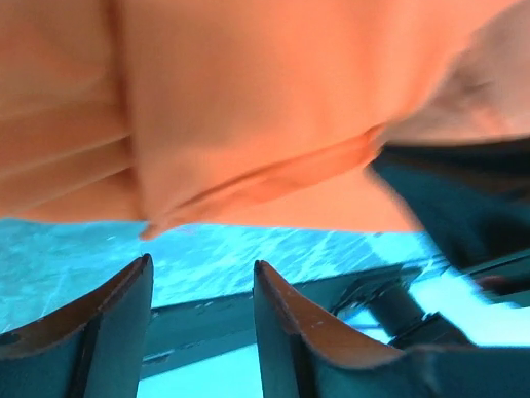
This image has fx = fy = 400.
Operator question: is the orange cloth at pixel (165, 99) on the right of the gripper?
Nope.
If I'm looking through this camera, how far away is the orange cloth? In millimeters, please. Number only.
144
